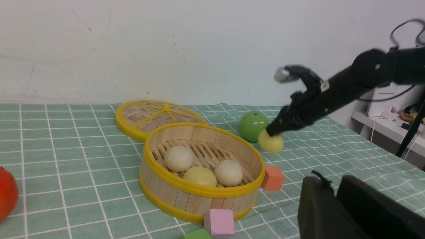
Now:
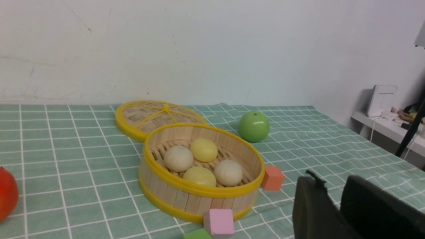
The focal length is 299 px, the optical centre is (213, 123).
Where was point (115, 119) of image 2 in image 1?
[115, 119]
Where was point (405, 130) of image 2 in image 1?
[406, 131]
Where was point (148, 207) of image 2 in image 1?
[148, 208]
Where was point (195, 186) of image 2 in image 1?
[196, 186]
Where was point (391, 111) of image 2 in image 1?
[392, 111]
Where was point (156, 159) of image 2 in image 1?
[156, 159]
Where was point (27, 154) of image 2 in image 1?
[27, 153]
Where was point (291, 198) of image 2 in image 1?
[292, 198]
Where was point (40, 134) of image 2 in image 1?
[40, 134]
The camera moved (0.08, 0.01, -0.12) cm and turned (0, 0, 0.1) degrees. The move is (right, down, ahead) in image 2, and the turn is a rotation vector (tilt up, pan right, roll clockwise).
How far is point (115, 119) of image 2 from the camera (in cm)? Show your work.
Match in image 1: (115, 119)
Lens distortion: small
Without the rotation = (115, 119) rotated by (0, 0, -0.1) degrees = (115, 119)
Disparity in x = 115 - 115 = 0 px, too small to triangulate
Estimated depth ≈ 67.0 cm
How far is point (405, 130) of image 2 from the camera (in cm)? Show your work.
Match in image 1: (406, 131)
Lens distortion: small
Without the rotation = (406, 131) rotated by (0, 0, -0.1) degrees = (406, 131)
Disparity in x = 406 - 405 = 1 px, too small to triangulate
Estimated depth ≈ 126.9 cm
